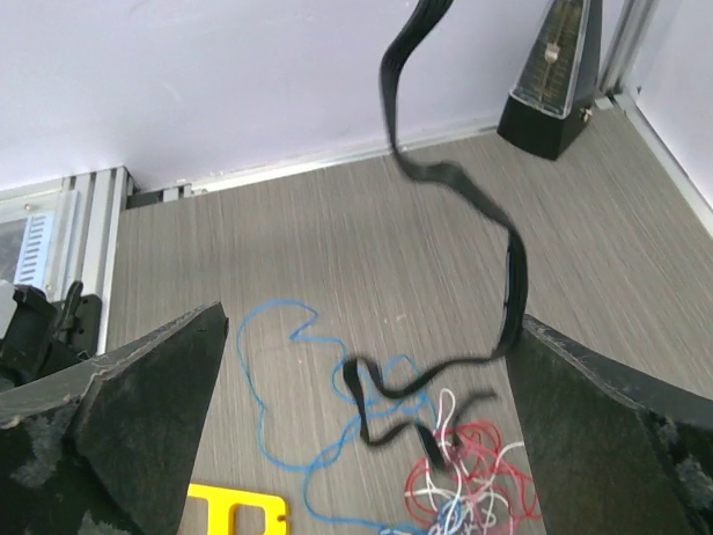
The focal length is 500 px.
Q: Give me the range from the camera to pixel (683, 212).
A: 22.8 inches.
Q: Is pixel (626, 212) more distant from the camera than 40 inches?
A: No.
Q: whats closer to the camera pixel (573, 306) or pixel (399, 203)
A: Pixel (573, 306).
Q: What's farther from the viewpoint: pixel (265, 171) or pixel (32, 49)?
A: Pixel (265, 171).
